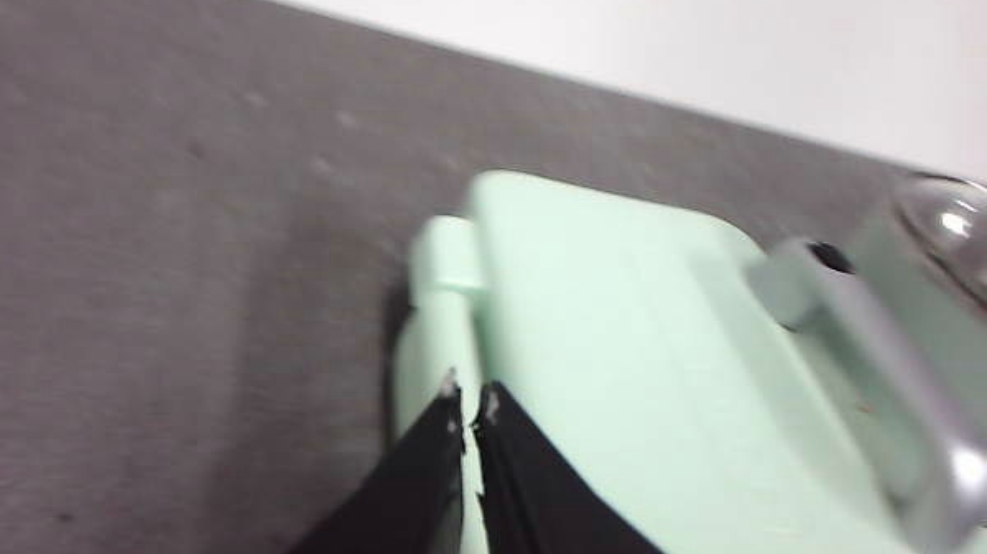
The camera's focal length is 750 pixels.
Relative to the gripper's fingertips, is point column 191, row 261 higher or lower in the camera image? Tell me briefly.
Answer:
In the camera image, point column 191, row 261 appears higher than the gripper's fingertips.
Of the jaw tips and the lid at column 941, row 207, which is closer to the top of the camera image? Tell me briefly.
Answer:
The lid at column 941, row 207 is closer to the top edge than the jaw tips.
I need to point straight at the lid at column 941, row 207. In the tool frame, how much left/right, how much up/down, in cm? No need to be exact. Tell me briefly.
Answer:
It's 25cm right and 6cm down in the gripper's frame.
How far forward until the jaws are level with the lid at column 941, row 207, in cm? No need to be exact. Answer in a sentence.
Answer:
Depth-wise, along the approach, the lid at column 941, row 207 lies in front of the fingers by 28cm.
